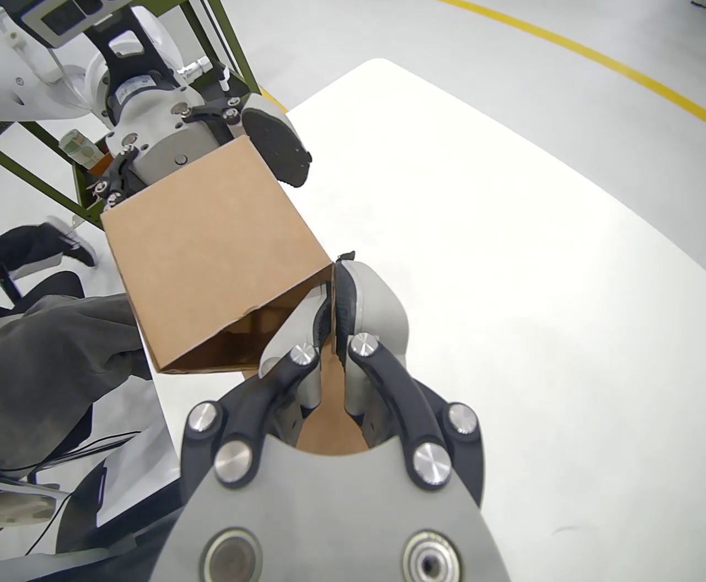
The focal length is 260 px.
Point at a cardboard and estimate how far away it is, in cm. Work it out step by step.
Pixel: (217, 257)
Edge pixels: (136, 316), (302, 220)
Size in pixels = sqrt((302 - 136)^2 + (316 - 220)^2) = 192 px
Actual size: about 8.0 cm
Depth = focal length * actual size / size in pixels = 260 * 8.0 / 192 = 10.8 cm
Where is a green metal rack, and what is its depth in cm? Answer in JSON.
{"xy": [89, 206], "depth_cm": 69.4}
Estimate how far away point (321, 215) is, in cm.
37.3
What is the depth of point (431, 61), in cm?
138.6
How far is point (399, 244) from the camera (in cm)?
33.6
